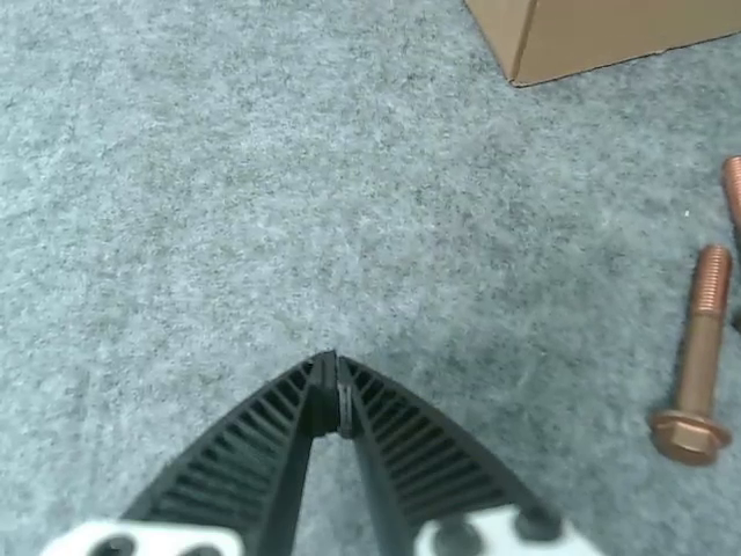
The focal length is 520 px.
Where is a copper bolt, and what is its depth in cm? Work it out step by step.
Position in the image: (732, 168)
Opposite edges: (732, 156), (732, 218)
Span in pixels = 218 - 156 = 62 px
Actual span ~ 2.4 cm
Distance = focal length * actual span / span in pixels = 520 * 2.4 / 62 = 20.1 cm
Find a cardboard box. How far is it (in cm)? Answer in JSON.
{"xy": [541, 39], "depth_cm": 20.1}
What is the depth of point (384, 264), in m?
0.188
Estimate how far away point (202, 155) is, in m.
0.211
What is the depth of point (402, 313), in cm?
18.0
